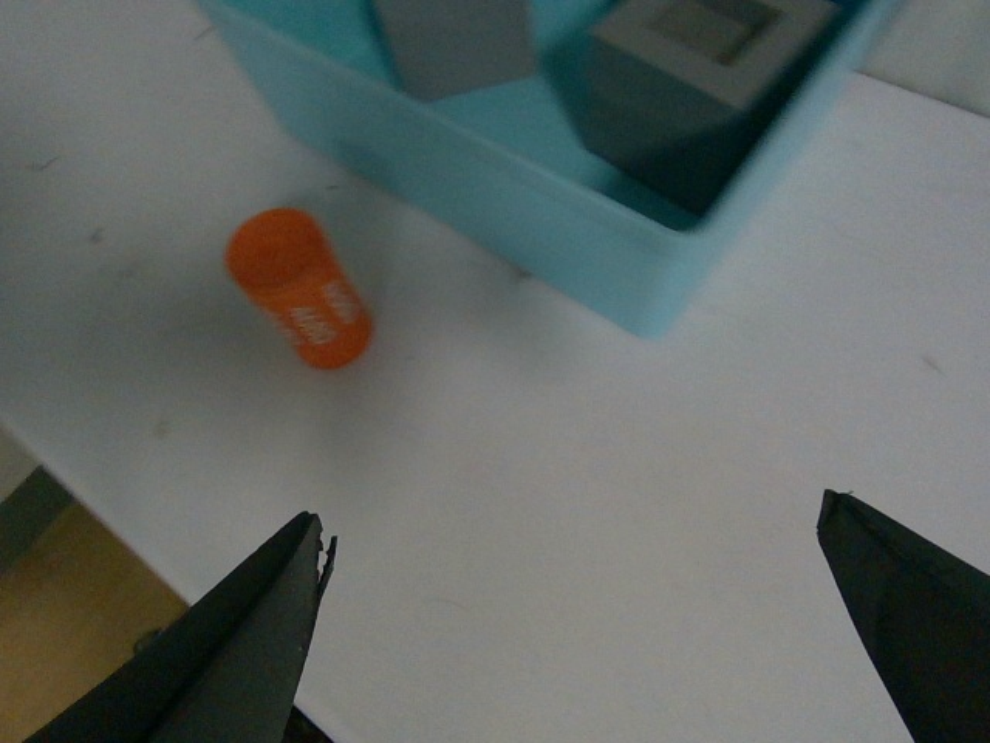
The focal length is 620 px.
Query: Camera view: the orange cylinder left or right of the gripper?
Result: left
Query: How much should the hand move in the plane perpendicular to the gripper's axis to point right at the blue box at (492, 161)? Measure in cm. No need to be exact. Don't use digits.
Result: left one centimetre; up two centimetres
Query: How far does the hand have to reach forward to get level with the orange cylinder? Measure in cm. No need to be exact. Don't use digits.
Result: eighteen centimetres
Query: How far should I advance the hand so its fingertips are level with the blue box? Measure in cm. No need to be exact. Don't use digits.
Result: nineteen centimetres
